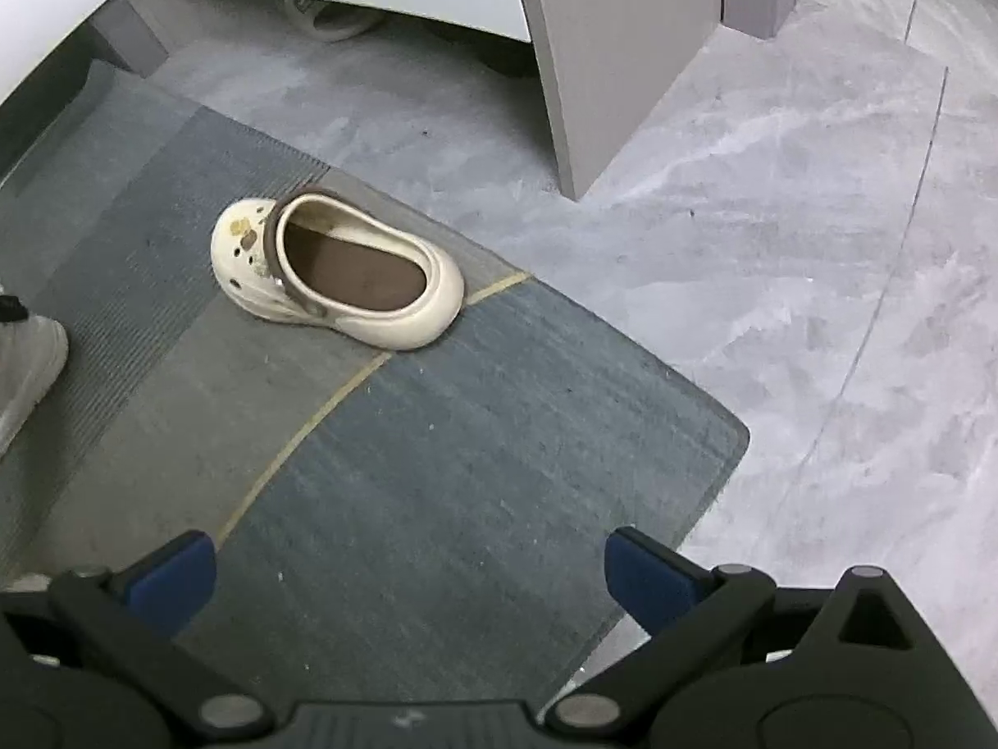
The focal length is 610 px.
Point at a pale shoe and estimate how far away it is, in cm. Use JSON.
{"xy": [307, 258], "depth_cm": 52.0}
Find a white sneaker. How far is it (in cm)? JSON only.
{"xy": [29, 353], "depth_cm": 61.6}
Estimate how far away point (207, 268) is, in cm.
63.3
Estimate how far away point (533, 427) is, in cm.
46.0
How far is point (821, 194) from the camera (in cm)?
45.2
